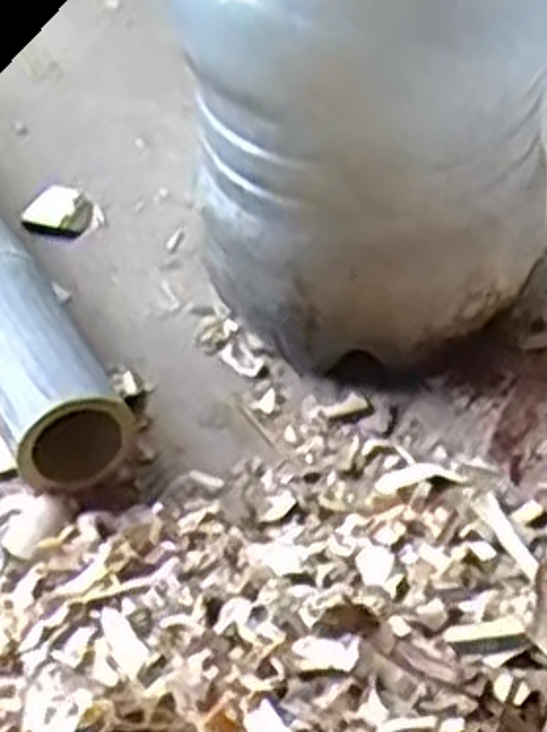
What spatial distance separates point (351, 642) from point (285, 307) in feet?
0.804

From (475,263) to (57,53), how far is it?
1.891ft

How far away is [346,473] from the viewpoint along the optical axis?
793 mm

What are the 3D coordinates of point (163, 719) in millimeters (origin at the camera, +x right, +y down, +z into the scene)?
(-54, 173, 607)

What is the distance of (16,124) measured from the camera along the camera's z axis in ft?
3.655

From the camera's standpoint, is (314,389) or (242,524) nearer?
(242,524)

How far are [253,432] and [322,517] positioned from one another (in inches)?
3.60

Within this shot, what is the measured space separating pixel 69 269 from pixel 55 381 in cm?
21.3

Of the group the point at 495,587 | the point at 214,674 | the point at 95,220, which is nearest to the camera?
the point at 214,674

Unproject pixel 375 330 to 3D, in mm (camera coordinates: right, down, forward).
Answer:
(65, -22, 804)

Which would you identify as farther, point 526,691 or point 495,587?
point 495,587

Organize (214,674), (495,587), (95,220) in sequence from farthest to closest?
(95,220), (495,587), (214,674)

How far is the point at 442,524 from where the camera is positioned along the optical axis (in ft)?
2.433

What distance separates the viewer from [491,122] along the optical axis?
29.26 inches

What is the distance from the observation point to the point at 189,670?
634 millimetres

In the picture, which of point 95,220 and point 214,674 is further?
point 95,220

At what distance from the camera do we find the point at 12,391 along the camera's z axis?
2.518 ft

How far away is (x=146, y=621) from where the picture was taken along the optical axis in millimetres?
676

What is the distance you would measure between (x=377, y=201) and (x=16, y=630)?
0.321m

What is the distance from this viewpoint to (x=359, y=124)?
0.723 metres

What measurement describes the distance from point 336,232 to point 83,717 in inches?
12.62

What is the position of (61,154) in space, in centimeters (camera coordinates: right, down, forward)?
(-17.4, -17.3, 107.7)

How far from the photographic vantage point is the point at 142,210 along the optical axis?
1016 millimetres
